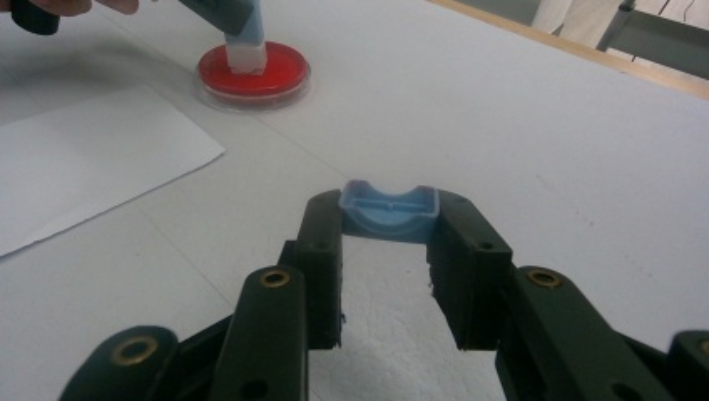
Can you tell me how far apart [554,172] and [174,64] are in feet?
0.926

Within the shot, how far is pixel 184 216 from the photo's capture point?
0.584 feet

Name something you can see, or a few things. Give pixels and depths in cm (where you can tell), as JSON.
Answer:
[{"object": "small blue cap", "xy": [388, 211]}, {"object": "stamp", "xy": [249, 44], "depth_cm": 23.5}]

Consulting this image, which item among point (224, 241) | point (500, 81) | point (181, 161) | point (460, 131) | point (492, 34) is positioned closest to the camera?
point (224, 241)

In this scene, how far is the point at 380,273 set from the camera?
0.165m

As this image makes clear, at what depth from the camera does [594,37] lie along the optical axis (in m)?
2.143

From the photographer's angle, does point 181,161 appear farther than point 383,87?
No

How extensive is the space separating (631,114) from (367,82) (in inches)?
8.25

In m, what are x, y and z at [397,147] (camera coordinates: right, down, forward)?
(0.027, -0.033, 0.230)

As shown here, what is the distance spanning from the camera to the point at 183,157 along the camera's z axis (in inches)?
8.12

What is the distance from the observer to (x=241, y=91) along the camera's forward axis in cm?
23.5

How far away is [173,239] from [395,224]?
0.418 ft

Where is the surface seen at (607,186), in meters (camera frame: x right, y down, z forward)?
(0.156, -0.008, 0.222)

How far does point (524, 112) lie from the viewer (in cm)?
27.2

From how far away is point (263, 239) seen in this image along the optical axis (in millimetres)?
172

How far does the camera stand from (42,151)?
0.200 metres

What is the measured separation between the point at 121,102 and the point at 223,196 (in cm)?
11.6
